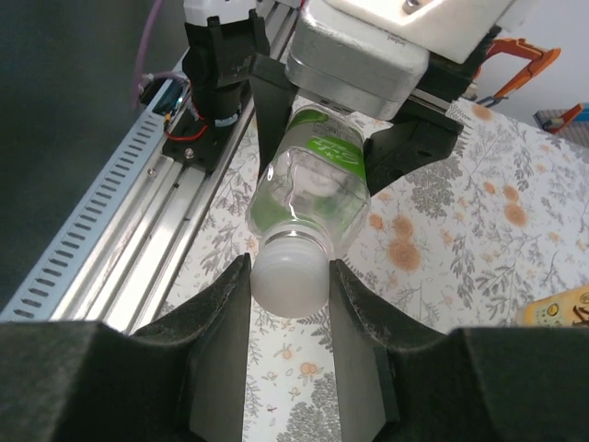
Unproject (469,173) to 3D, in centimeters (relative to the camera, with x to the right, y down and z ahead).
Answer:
(27.8, -7.4, 57.7)

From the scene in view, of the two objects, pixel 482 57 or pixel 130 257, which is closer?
pixel 482 57

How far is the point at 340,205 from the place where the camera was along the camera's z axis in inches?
7.29

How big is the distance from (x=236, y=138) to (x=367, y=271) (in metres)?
0.250

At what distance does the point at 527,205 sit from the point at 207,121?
508 millimetres

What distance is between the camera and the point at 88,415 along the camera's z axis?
3.4cm

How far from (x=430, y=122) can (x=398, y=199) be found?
0.357 metres

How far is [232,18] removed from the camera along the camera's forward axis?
1.216 ft

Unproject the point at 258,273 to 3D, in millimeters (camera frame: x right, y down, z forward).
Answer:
(-15, 21, 140)

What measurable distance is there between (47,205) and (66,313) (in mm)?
127

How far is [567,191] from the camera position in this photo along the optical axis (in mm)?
612

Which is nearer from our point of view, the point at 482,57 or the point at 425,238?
the point at 482,57

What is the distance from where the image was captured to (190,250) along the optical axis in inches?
16.08

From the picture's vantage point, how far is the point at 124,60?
1.711ft

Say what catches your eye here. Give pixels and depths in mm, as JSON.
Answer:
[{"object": "whitish cap", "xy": [287, 274], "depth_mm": 138}]

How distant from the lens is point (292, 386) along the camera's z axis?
366 millimetres

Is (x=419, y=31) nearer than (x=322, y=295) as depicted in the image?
Yes

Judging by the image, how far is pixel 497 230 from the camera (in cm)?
53.2
